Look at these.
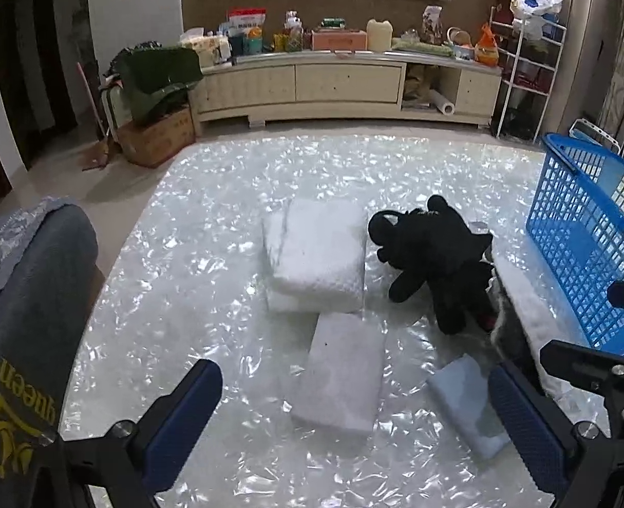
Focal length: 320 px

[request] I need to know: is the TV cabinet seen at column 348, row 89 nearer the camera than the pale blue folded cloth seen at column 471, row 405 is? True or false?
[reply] False.
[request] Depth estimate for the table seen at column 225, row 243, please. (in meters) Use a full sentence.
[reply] The table seen at column 225, row 243 is at a depth of 0.349 m.
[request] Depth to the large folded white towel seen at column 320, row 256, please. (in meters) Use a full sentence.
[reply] The distance from the camera to the large folded white towel seen at column 320, row 256 comes out to 0.280 m.
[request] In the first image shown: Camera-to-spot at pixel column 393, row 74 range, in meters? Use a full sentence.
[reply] The distance between the lens and the spot at pixel column 393, row 74 is 1.401 m.
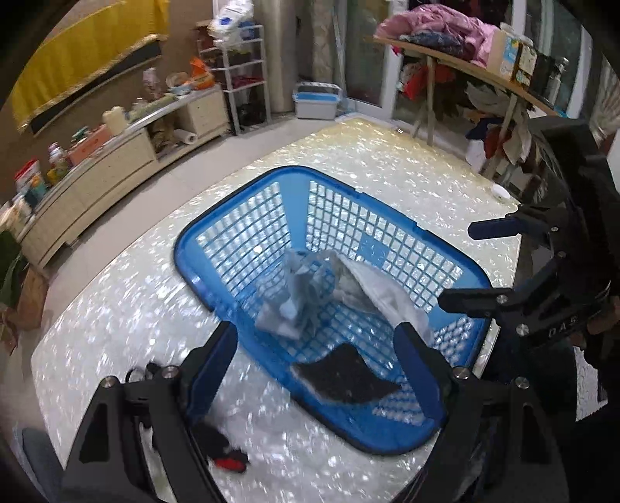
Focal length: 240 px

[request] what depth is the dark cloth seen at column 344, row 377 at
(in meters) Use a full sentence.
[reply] The dark cloth seen at column 344, row 377 is at a depth of 0.223 m.
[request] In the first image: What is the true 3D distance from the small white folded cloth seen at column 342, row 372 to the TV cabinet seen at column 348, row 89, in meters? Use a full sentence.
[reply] The real-world distance between the small white folded cloth seen at column 342, row 372 and the TV cabinet seen at column 348, row 89 is approximately 1.576 m.
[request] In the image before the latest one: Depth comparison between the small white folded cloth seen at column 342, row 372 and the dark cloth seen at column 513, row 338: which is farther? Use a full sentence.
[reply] Of the small white folded cloth seen at column 342, row 372 and the dark cloth seen at column 513, row 338, the camera is farther from the small white folded cloth.
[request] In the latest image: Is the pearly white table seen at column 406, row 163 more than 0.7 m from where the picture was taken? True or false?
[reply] False.
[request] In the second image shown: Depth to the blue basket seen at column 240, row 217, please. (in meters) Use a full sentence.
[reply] The camera depth at the blue basket seen at column 240, row 217 is 0.245 m.
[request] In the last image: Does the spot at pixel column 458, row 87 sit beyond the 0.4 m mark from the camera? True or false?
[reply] True.
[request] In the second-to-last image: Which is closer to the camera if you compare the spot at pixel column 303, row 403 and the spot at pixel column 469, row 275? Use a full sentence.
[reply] Comparing the spot at pixel column 303, row 403 with the spot at pixel column 469, row 275, the nearer to the camera is the spot at pixel column 303, row 403.
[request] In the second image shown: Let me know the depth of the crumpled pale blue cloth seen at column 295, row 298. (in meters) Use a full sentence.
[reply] Along the camera's viewing axis, the crumpled pale blue cloth seen at column 295, row 298 is 0.266 m out.
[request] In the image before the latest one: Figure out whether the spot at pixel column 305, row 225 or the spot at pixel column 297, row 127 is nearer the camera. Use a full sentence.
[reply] Depth-wise, of the spot at pixel column 297, row 127 and the spot at pixel column 305, row 225, the nearer is the spot at pixel column 305, row 225.
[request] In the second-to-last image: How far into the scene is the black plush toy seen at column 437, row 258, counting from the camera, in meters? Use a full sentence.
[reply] From where the picture was taken, the black plush toy seen at column 437, row 258 is about 0.256 m away.
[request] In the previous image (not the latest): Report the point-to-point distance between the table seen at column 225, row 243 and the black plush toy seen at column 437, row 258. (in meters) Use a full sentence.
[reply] The direct distance between the table seen at column 225, row 243 and the black plush toy seen at column 437, row 258 works out to 0.227 m.
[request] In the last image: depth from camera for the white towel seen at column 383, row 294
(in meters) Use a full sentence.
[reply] The range from the camera to the white towel seen at column 383, row 294 is 0.222 m.
